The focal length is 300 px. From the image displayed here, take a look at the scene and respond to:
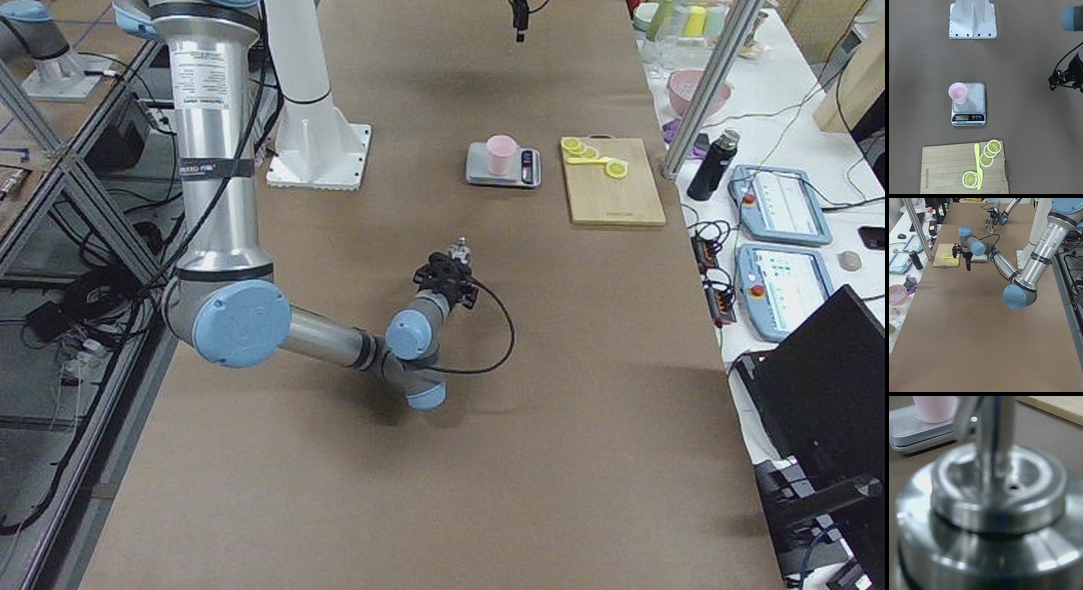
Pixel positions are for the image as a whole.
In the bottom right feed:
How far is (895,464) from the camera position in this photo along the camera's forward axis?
44.8cm

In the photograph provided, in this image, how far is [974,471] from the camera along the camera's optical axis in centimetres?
17.4

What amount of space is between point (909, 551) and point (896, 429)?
34.3cm

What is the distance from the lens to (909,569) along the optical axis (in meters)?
0.18

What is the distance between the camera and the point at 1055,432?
0.47 meters

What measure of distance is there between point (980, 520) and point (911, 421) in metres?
0.37

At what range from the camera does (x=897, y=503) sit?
0.36 metres

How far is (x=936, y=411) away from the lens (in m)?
0.45

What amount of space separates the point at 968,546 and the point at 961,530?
12mm

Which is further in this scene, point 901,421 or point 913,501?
point 901,421

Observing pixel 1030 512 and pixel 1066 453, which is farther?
pixel 1066 453

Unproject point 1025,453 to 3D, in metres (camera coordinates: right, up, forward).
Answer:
(0.027, 0.027, 0.203)

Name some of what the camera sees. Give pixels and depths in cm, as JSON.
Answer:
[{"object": "silver spout", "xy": [998, 402], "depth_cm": 14.1}]

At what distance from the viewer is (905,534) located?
0.17 m

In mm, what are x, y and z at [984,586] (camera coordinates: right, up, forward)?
(-1, -48, 157)

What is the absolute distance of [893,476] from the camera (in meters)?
0.42

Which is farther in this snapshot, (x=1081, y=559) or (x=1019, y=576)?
(x=1081, y=559)

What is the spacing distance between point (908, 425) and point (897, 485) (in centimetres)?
12.4
